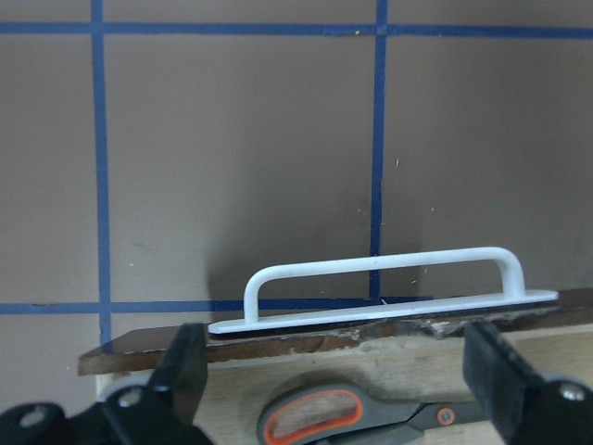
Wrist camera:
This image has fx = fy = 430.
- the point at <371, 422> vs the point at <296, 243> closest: The point at <371, 422>.
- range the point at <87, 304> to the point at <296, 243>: 19.3 cm.
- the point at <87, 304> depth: 38.3 cm.
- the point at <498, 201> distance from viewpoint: 39.3 cm.
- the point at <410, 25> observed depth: 37.9 cm.
